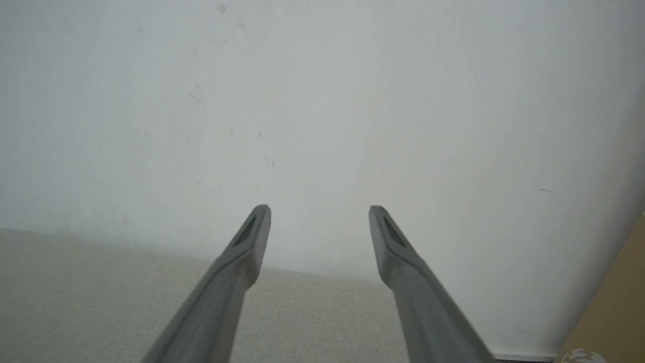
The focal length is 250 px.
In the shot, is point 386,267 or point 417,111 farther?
point 417,111

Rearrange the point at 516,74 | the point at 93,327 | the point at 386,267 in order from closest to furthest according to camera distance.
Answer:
the point at 386,267 < the point at 93,327 < the point at 516,74

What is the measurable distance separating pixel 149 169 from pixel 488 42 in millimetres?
810

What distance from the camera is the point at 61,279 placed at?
0.398 metres

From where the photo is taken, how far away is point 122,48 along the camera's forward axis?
1.735ft

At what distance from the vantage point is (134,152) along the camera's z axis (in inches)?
23.32

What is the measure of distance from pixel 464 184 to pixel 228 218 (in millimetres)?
579

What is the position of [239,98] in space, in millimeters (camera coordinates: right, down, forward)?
(-188, -227, 550)

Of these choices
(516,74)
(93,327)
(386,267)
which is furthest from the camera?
(516,74)

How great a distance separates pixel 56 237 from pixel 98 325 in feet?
1.861

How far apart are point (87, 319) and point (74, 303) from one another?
53mm

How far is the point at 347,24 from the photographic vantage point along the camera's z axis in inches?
19.76

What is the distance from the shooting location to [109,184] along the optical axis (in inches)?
24.33

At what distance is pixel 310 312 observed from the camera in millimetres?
409

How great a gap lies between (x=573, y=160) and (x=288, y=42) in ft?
2.257

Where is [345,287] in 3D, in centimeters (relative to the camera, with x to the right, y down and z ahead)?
(4.5, 17.4, 49.9)

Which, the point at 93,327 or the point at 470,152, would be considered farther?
the point at 470,152

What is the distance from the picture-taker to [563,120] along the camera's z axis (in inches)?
20.74

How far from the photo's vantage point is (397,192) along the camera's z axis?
59.1 cm

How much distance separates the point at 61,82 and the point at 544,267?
4.185ft

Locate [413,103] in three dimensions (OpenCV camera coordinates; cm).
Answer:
(19.6, -21.1, 53.6)

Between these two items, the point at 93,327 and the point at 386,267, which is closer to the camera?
the point at 386,267

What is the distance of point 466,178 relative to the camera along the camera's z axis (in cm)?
57.3
